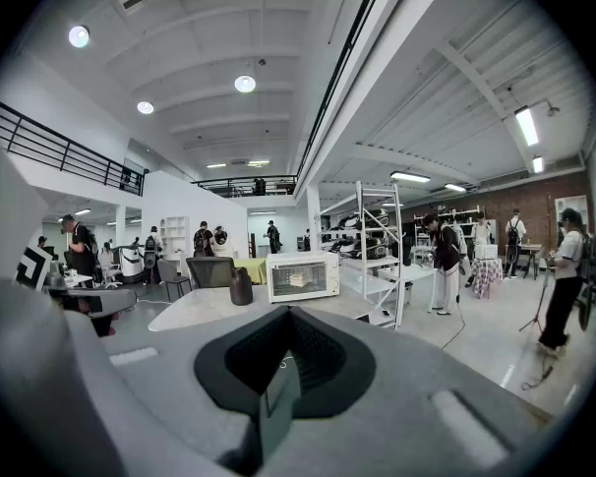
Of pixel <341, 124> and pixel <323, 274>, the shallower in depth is pixel <323, 274>.
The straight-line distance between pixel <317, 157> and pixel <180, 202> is 4.10 m.
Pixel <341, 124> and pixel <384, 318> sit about 2.61 m from each other.
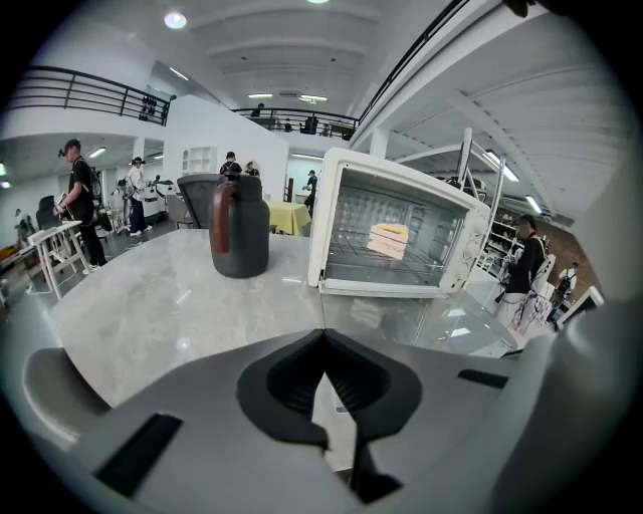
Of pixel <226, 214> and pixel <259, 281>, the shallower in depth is pixel <226, 214>.
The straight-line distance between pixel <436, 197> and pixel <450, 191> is 0.03 m.
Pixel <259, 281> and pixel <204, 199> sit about 0.74 m from each other.
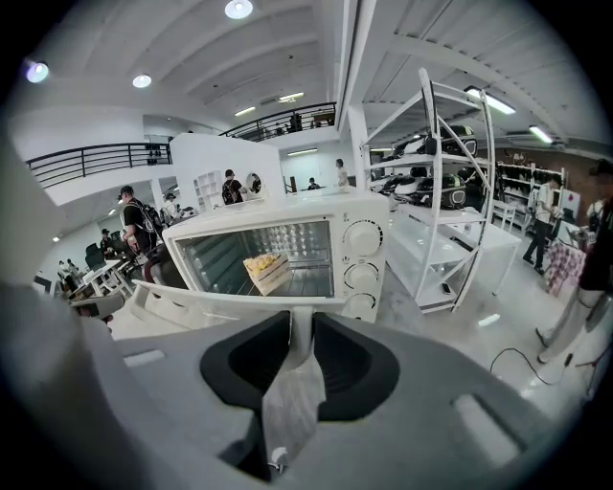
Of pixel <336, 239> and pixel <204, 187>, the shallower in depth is pixel <336, 239>.
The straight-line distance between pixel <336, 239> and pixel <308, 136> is 5.05 m.
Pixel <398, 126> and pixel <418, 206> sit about 0.91 m from each other.
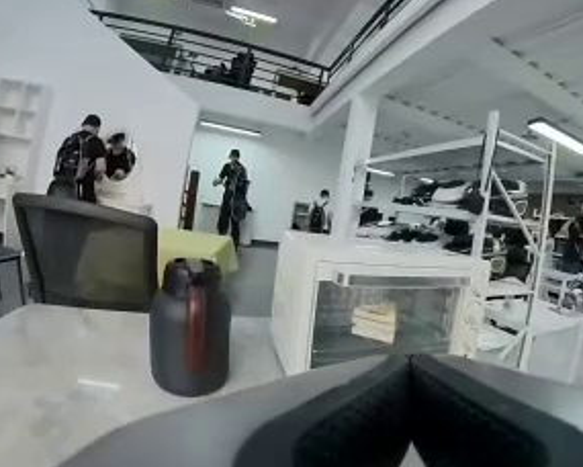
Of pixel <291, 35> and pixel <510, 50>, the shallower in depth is pixel <510, 50>.
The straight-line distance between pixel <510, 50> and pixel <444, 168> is 1.24 m.
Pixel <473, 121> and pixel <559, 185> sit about 2.32 m from each other.
